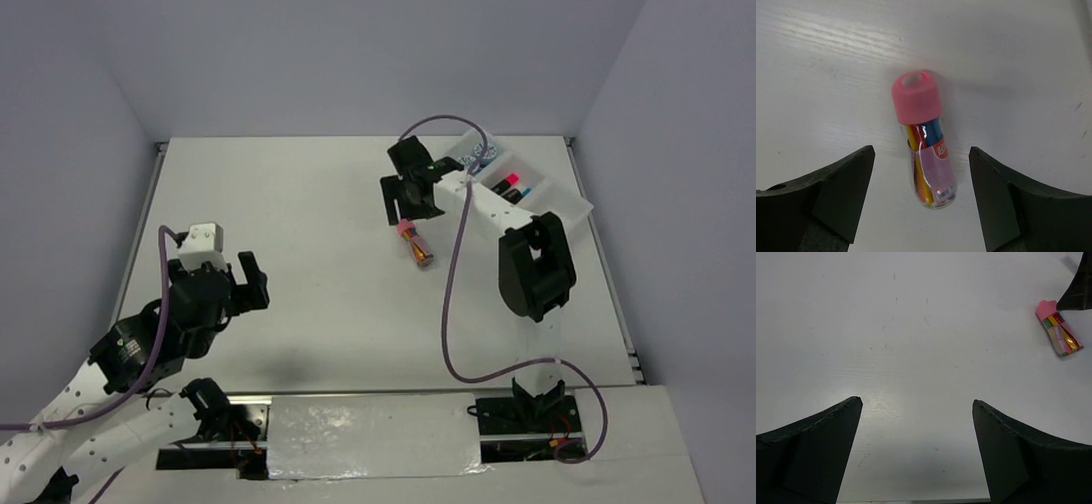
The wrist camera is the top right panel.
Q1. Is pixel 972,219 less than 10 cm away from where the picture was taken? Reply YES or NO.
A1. NO.

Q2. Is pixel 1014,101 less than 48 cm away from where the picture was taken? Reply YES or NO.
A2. YES.

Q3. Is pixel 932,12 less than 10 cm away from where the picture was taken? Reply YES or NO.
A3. NO.

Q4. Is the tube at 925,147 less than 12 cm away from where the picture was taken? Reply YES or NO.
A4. NO.

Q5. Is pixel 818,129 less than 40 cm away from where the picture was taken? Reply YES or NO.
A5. YES.

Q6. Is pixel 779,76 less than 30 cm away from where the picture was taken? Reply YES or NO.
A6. YES.

